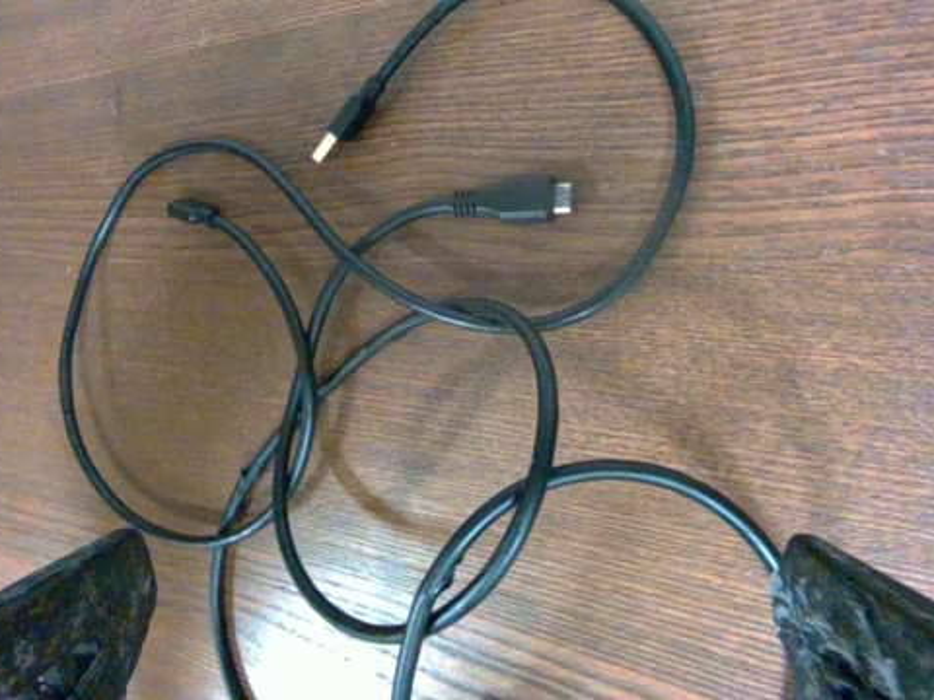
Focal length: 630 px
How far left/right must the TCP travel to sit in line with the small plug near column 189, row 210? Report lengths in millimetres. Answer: Looks like 129 millimetres left.
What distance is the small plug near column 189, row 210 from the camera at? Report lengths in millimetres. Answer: Estimated at 293 millimetres.
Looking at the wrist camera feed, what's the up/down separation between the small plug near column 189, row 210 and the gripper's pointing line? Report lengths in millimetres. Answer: Move 7 millimetres up.
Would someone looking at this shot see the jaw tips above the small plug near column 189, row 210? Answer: No.
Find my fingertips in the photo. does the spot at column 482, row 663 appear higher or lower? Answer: In the photo, the spot at column 482, row 663 appears lower than the fingertips.
